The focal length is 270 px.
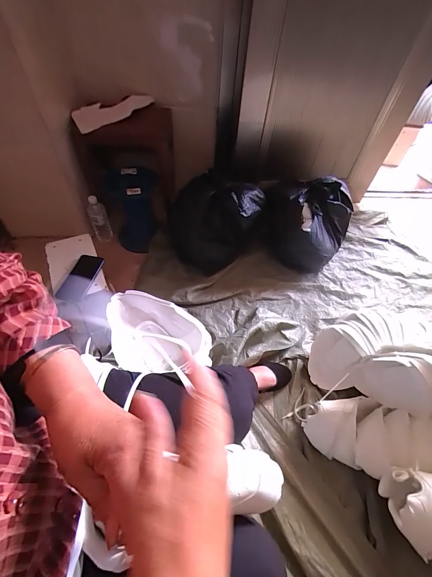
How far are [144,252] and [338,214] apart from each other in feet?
2.731

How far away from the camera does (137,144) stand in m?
0.990

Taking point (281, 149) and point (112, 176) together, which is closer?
point (112, 176)

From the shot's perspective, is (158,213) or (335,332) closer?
(335,332)

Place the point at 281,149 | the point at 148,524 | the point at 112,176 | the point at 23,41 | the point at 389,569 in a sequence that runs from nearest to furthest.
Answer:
the point at 148,524 < the point at 389,569 < the point at 23,41 < the point at 112,176 < the point at 281,149

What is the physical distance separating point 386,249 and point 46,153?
1498mm

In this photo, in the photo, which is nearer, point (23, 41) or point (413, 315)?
point (23, 41)

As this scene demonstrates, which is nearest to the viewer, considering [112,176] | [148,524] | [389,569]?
[148,524]

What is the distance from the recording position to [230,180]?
0.967m

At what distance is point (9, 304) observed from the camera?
0.284m

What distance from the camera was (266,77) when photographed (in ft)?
5.462

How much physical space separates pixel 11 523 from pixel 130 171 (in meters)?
1.050

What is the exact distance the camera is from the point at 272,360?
0.890 meters

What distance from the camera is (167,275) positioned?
42.89 inches

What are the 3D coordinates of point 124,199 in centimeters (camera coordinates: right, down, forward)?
(-36.5, -35.6, 106.8)

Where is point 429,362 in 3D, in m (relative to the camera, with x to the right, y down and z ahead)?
(0.517, 0.179, 0.644)

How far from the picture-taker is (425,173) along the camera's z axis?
1618 millimetres

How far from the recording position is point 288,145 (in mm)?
1252

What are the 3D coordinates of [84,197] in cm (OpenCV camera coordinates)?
(-52.9, -36.5, 107.3)

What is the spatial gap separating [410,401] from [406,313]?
1.581 feet

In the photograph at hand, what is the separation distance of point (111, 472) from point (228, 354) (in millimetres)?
620

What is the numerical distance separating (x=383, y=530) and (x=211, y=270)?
2.968ft

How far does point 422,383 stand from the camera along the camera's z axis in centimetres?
66.1
